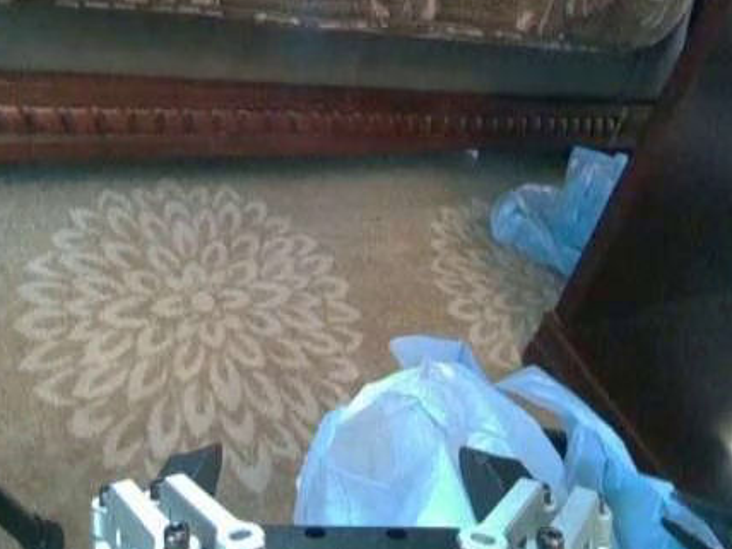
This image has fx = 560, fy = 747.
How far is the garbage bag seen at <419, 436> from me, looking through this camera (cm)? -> Around 25.4 centimetres.
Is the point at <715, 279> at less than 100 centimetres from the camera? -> Yes.
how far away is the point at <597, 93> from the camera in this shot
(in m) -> Around 1.227 metres.
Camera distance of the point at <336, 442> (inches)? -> Around 8.9 inches.
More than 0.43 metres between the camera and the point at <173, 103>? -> Yes.
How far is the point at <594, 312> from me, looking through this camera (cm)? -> Around 77.9 centimetres.
